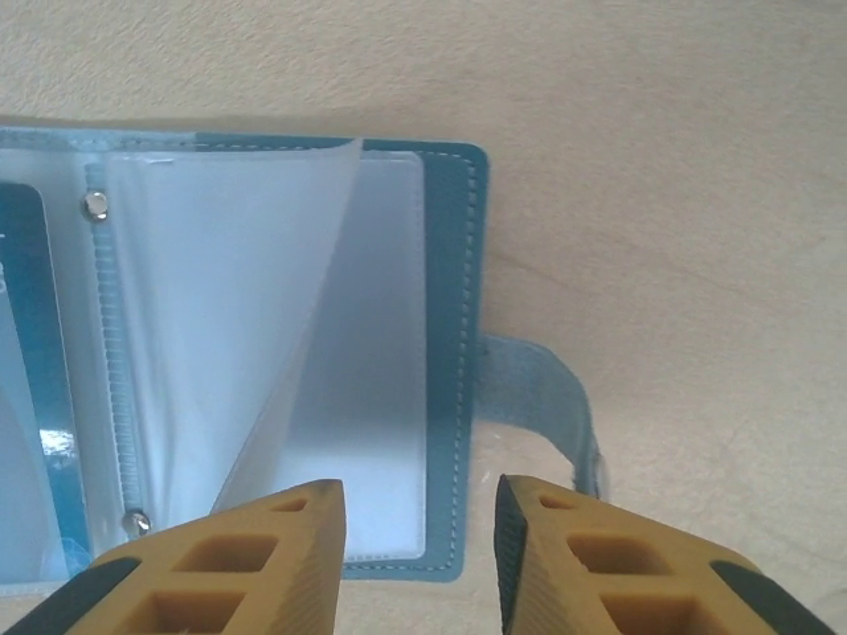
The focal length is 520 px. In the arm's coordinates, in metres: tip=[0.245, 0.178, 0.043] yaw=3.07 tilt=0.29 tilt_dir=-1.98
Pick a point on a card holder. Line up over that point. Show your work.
Card holder: at (474, 263)
Spot straight below the gripper: (413, 438)
Offset right in the image: about 0.013 m
Offset up in the image: about 0.040 m
Image right, in the arm's axes = (cos(yaw), sin(yaw)) = (cos(3.07), sin(3.07)) = (-0.997, 0.072)
Image up, in the arm's axes = (-sin(yaw), cos(yaw)) = (-0.072, -0.997)
Move = offset right * image right + offset up * image up = 0.013 * (-0.997, 0.072) + 0.040 * (-0.072, -0.997) = (-0.016, -0.039) m
Target = tip + move = (0.245, 0.178) + (-0.016, -0.039) = (0.229, 0.139) m
Length of the move = sqrt((-0.016)^2 + (-0.039)^2) = 0.042 m
Lined up to begin with (within 0.02 m)? 0.042 >= 0.02, so no
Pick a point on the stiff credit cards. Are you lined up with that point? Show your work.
Stiff credit cards: at (27, 304)
Spot straight below the gripper: (413, 438)
Offset right in the image: about -0.078 m
Offset up in the image: about 0.034 m
Image right, in the arm's axes = (cos(yaw), sin(yaw)) = (cos(3.07), sin(3.07)) = (-0.997, 0.072)
Image up, in the arm's axes = (-sin(yaw), cos(yaw)) = (-0.072, -0.997)
Move = offset right * image right + offset up * image up = -0.078 * (-0.997, 0.072) + 0.034 * (-0.072, -0.997) = (0.075, -0.040) m
Target = tip + move = (0.245, 0.178) + (0.075, -0.040) = (0.320, 0.138) m
Length of the move = sqrt(0.075^2 + (-0.040)^2) = 0.085 m
Lined up (within 0.02 m)? 0.085 >= 0.02, so no
